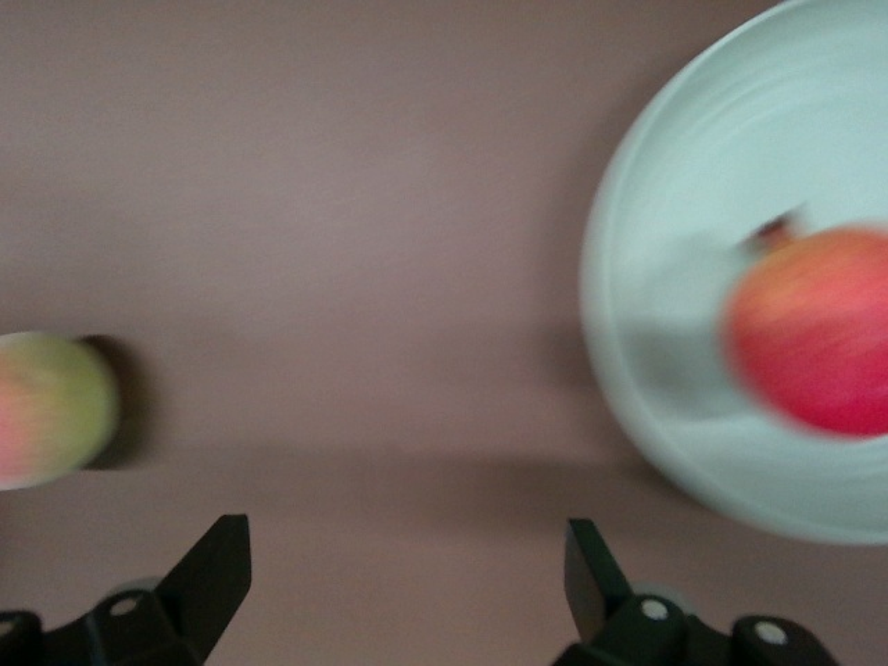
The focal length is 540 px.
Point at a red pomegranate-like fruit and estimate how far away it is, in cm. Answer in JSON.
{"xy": [806, 315], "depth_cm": 14.5}
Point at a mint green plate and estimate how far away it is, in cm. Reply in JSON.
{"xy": [769, 125], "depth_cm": 23.6}
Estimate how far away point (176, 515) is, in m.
0.303
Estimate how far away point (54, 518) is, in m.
0.314
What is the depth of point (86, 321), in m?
0.297
